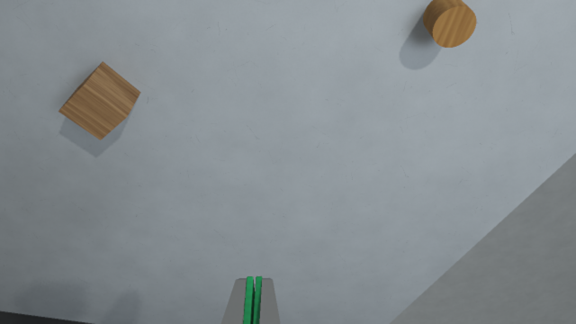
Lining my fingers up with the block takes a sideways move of 12 centimetres left.
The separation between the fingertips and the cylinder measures 22 centimetres.
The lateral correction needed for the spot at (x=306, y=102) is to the right.
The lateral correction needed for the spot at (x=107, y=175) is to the left.
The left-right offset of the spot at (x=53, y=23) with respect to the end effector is 16 centimetres left.
